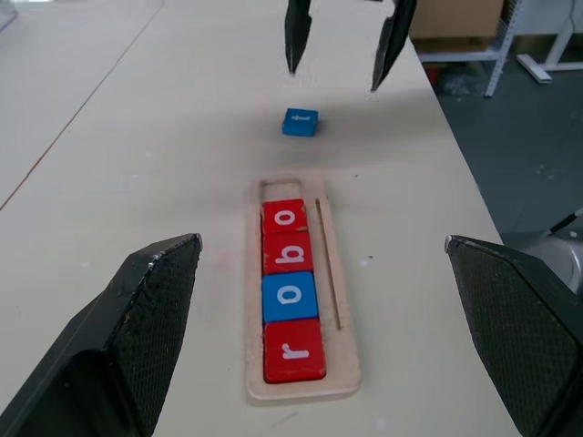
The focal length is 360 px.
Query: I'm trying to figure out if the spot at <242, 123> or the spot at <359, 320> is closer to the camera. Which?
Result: The spot at <359, 320>
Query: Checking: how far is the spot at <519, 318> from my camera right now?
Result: Approximately 2.8 inches
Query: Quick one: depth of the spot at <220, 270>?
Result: Approximately 9.1 inches
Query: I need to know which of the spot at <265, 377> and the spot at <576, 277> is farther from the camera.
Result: The spot at <576, 277>
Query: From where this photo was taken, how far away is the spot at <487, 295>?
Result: Approximately 3.3 inches
